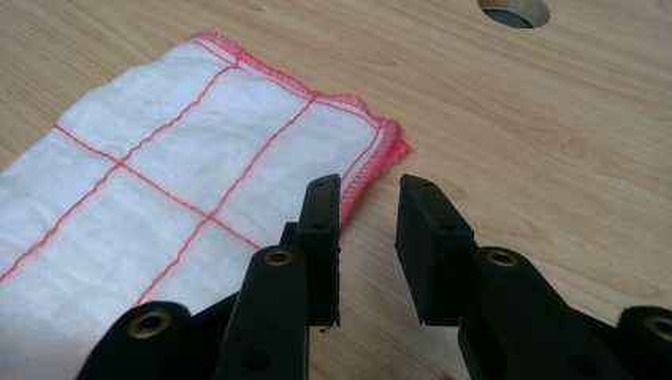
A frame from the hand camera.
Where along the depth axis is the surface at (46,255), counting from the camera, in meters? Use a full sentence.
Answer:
From where the picture was taken, the surface at (46,255) is about 0.127 meters away.
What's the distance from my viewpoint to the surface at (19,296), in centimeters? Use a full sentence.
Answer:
The depth of the surface at (19,296) is 12.2 centimeters.
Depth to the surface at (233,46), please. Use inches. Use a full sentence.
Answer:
Seen from the camera, the surface at (233,46) lies at a depth of 7.3 inches.
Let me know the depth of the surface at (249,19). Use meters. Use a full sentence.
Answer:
The distance from the camera to the surface at (249,19) is 0.220 meters.
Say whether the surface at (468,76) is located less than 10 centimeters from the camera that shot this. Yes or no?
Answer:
no
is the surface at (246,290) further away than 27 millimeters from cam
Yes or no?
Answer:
yes
